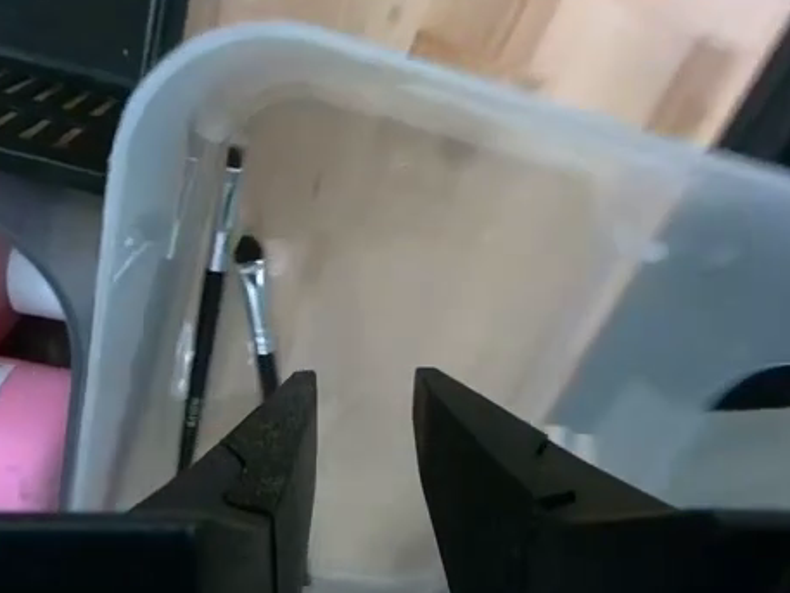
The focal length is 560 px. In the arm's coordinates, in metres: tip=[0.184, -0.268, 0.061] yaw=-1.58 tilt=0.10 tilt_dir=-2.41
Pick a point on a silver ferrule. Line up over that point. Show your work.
Silver ferrule: pixel (253, 270)
Going straight down, the gripper lands at: (333, 263)
Error right in the image ≈ -0.024 m
Error up in the image ≈ -0.001 m
Image right, in the arm's axes = (cos(yaw), sin(yaw)) = (cos(-1.58), sin(-1.58)) = (-0.009, -1.000)
Image up, in the arm's axes = (-sin(yaw), cos(yaw)) = (1.000, -0.009)
Move = error right × image right + error up × image up = -0.024 × (-0.009, -1.000) + (-0.001) × (1.000, -0.009) = (-0.001, 0.024) m
Target = tip + move = (0.184, -0.268) + (-0.001, 0.024) = (0.183, -0.244) m
Distance to move = √((-0.001)² + 0.024²) = 0.024 m
Already lined up (within 0.02 m)? 0.024 ≥ 0.02, so no
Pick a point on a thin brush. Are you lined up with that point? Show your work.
Thin brush: pixel (227, 211)
Going straight down, the gripper lands at: (333, 263)
Error right in the image ≈ -0.031 m
Error up in the image ≈ 0.017 m
Image right, in the arm's axes = (cos(yaw), sin(yaw)) = (cos(-1.58), sin(-1.58)) = (-0.009, -1.000)
Image up, in the arm's axes = (-sin(yaw), cos(yaw)) = (1.000, -0.009)
Move = error right × image right + error up × image up = -0.031 × (-0.009, -1.000) + 0.017 × (1.000, -0.009) = (0.017, 0.031) m
Target = tip + move = (0.184, -0.268) + (0.017, 0.031) = (0.201, -0.237) m
Distance to move = √(0.017² + 0.031²) = 0.035 m
Lined up (within 0.02 m)? 0.035 ≥ 0.02, so no
